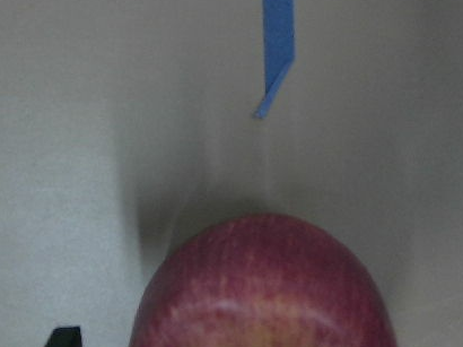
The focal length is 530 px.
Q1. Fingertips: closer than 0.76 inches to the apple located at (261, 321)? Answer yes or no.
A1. no

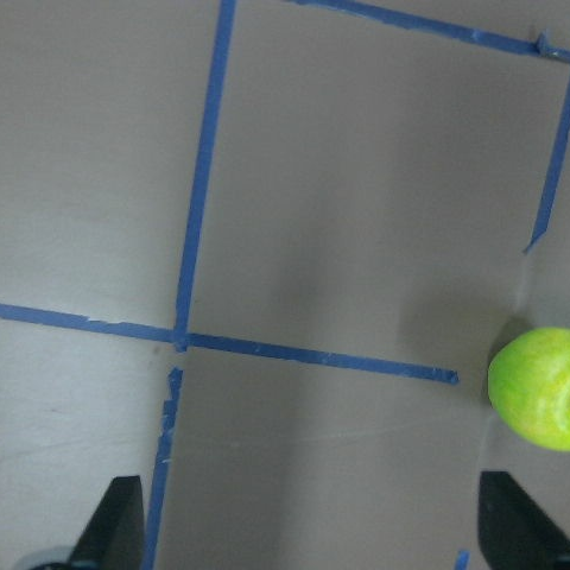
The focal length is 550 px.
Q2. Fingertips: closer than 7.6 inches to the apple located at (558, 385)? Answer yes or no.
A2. no

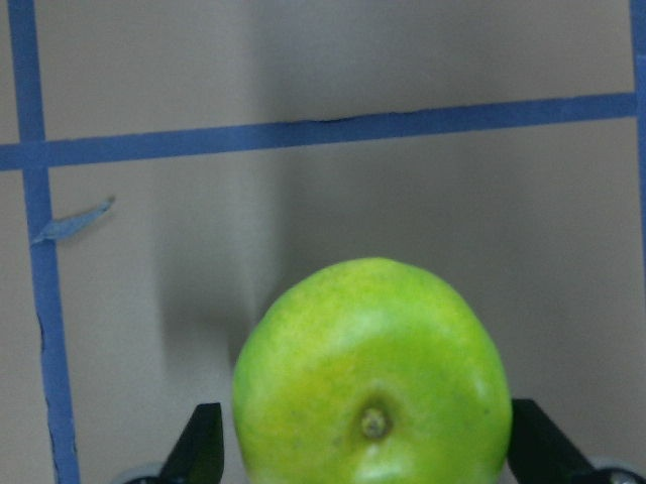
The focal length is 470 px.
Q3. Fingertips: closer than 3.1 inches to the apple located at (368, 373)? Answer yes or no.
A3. yes

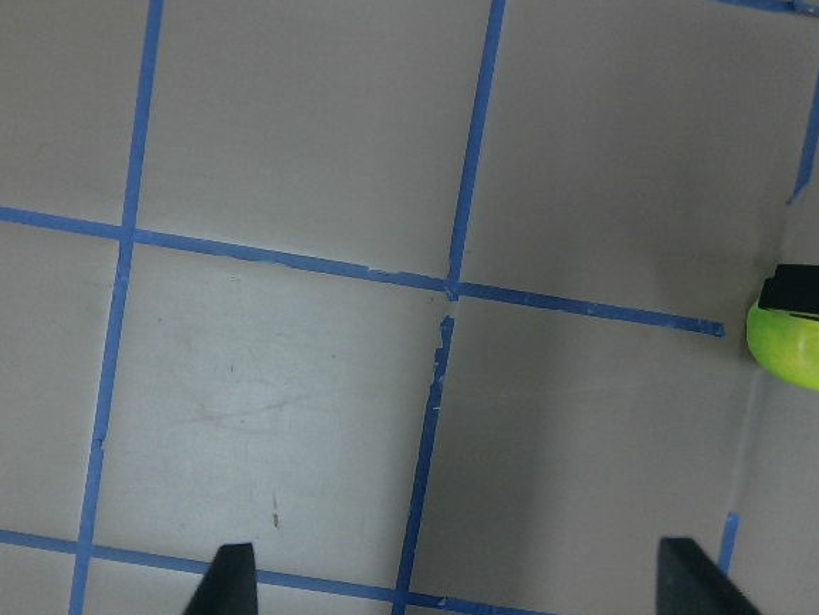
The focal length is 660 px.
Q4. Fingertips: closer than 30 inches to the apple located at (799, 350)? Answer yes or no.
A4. yes

